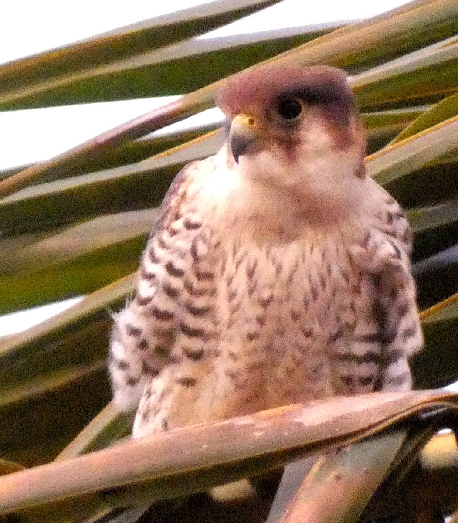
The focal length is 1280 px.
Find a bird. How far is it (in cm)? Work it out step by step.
Pixel: (270, 266)
Endpoints: (202, 422), (346, 75)
Size in pixels = √((346 − 202)² + (422 − 75)²) = 376 px
True size ≈ 17.5 cm
Depth = focal length × true size / size in pixels = 1280 × 17.5 / 376 = 59.6 cm
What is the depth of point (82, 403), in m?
0.522
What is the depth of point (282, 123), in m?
0.570
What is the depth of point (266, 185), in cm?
58.1
